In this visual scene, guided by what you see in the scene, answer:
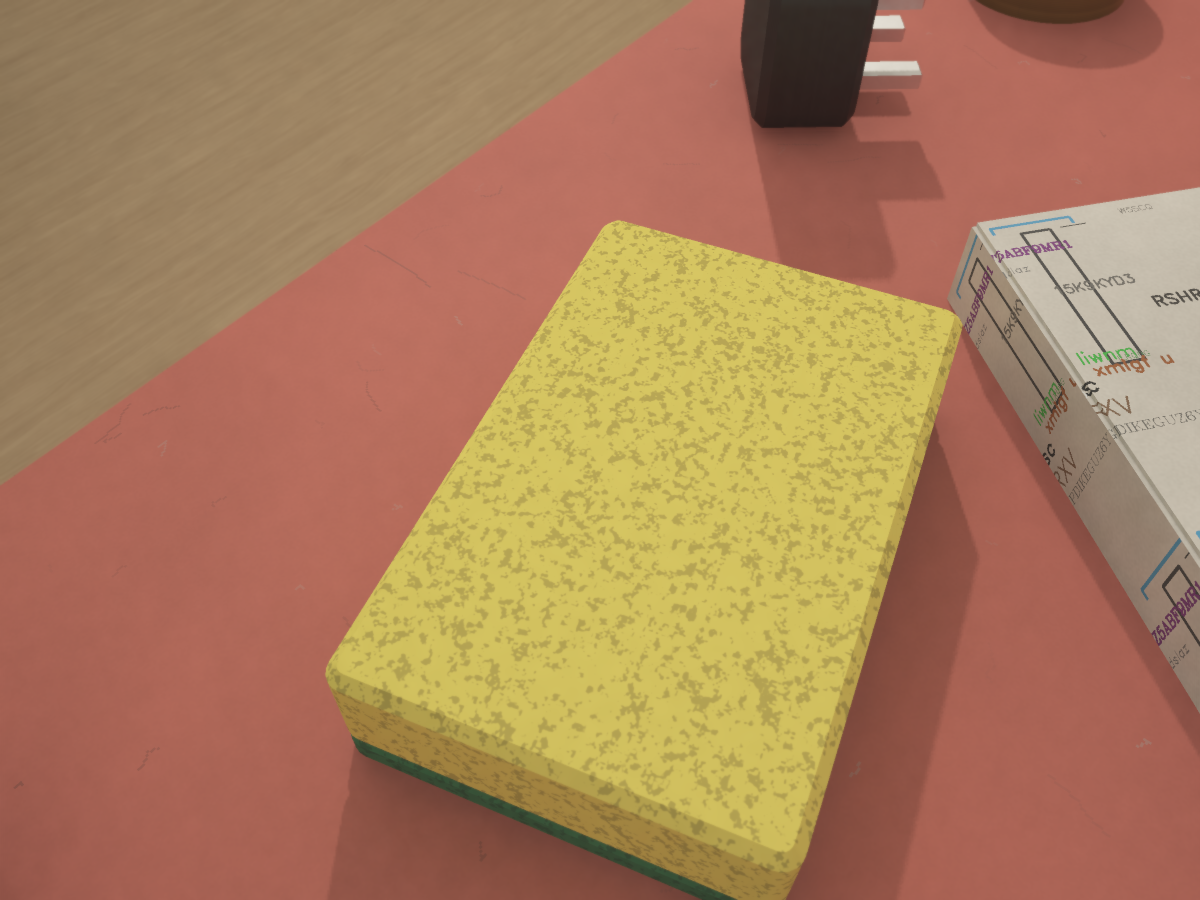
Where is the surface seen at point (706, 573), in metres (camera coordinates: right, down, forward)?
(0.017, 0.020, 0.172)

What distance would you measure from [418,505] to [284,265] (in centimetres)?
146.2

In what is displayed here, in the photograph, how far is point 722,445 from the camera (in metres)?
0.188

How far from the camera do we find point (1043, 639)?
0.195 m

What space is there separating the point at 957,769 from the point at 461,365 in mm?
127

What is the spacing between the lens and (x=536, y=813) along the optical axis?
0.548 ft

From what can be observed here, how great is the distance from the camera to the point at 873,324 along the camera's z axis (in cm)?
20.6

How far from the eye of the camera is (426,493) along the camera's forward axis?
215 mm

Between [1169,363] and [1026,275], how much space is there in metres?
0.032

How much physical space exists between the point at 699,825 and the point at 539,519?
0.055m

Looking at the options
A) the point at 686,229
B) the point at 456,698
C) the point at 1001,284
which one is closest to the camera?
the point at 456,698

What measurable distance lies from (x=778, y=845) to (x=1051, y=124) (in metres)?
0.224

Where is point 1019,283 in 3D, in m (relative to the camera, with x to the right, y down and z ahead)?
(0.085, -0.034, 0.220)

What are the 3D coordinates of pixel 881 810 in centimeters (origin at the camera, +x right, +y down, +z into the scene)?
(4.6, 5.8, 17.6)

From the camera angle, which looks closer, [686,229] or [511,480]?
[511,480]

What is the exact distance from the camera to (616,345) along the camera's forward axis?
202mm

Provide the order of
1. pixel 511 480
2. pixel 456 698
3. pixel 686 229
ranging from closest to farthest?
pixel 456 698 < pixel 511 480 < pixel 686 229

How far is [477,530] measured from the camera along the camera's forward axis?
0.580ft

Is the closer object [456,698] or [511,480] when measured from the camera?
[456,698]

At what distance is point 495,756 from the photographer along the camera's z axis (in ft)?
0.509

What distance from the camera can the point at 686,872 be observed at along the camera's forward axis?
16.0 centimetres

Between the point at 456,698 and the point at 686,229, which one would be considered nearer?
the point at 456,698

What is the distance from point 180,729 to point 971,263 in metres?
0.183
